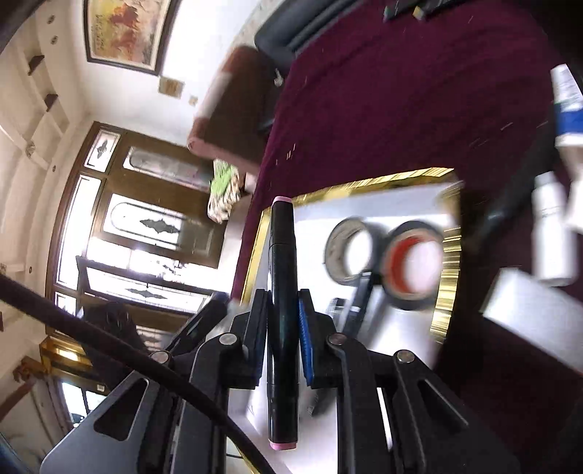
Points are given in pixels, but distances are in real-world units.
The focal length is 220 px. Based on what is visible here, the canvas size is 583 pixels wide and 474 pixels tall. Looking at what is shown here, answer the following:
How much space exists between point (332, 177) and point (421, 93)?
0.439 ft

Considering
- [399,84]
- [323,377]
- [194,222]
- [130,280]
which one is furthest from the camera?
[194,222]

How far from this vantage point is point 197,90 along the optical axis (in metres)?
1.80

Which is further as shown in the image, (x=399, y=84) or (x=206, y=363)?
(x=399, y=84)

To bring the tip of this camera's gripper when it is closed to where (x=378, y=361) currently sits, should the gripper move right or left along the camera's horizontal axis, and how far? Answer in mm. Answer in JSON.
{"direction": "right", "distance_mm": 35}

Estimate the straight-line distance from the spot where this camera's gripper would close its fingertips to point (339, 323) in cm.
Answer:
7.2

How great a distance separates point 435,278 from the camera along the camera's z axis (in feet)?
0.36

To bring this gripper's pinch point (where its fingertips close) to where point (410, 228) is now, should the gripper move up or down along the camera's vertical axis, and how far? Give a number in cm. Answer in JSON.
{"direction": "up", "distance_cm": 4.4}

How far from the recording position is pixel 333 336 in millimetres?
78

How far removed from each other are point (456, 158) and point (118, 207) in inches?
122.84

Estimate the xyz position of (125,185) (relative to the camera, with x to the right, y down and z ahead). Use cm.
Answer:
(-201.4, -70.9, 235.8)

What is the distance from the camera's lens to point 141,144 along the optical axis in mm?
2440

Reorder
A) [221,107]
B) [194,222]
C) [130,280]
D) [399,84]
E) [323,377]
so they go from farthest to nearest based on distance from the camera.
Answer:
[194,222] > [130,280] > [221,107] > [399,84] > [323,377]

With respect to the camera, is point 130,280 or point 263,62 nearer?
point 263,62

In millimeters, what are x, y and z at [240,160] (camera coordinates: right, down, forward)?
(-234, -463, 1250)

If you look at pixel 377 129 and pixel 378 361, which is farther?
pixel 377 129

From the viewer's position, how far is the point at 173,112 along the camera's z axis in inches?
83.72

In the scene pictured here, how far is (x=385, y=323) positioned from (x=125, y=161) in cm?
326.4

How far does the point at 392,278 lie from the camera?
0.13 metres

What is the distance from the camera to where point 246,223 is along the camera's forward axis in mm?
412

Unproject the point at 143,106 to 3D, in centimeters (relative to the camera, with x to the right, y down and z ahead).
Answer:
(-162.8, -159.3, 195.8)

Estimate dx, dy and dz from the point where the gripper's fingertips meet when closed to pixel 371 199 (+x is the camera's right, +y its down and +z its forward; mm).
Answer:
(66, -66, 23)

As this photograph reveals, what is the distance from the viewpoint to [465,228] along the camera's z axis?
103mm

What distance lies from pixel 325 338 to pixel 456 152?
0.15 metres

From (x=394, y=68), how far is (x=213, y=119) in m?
1.19

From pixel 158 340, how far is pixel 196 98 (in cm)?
281.7

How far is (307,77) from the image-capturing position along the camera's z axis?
1.155ft
